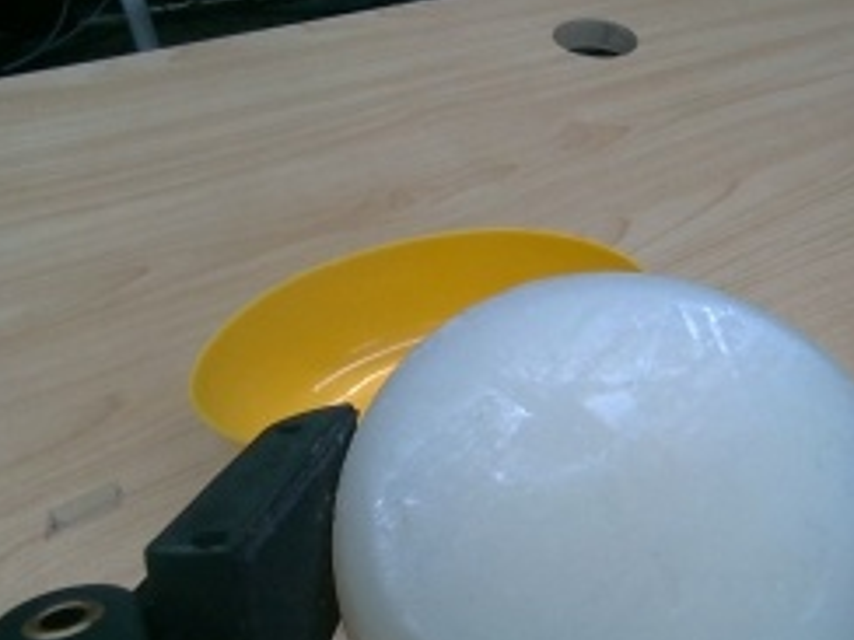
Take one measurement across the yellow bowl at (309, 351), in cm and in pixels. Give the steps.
True size ~ 11.3 cm
Opposite edges: (197, 409), (549, 230)
Size in pixels = sqrt((549 - 197)**2 + (409 - 230)**2) = 395 px
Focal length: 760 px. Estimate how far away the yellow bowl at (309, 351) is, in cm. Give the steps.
Depth = focal length * true size / size in pixels = 760 * 11.3 / 395 = 21.7 cm
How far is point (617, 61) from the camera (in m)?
0.426
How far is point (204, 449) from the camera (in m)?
0.241
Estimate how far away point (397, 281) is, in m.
0.227
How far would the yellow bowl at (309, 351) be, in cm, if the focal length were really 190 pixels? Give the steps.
Depth = focal length * true size / size in pixels = 190 * 11.3 / 395 = 5.4 cm
